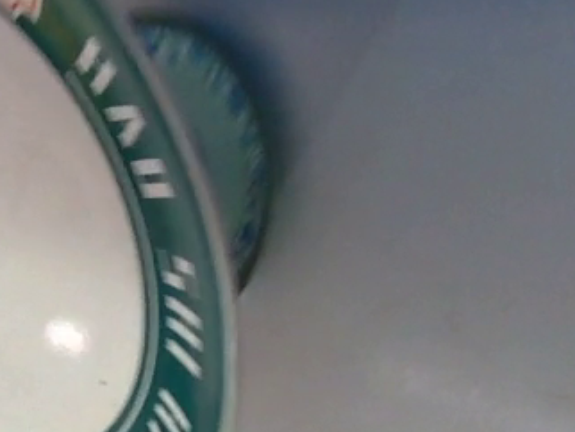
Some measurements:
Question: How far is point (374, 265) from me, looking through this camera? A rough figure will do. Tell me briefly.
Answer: 29 centimetres, roughly.

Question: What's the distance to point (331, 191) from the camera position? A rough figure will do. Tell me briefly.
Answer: About 30 centimetres from the camera.

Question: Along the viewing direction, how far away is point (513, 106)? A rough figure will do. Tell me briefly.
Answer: 25 centimetres from the camera.

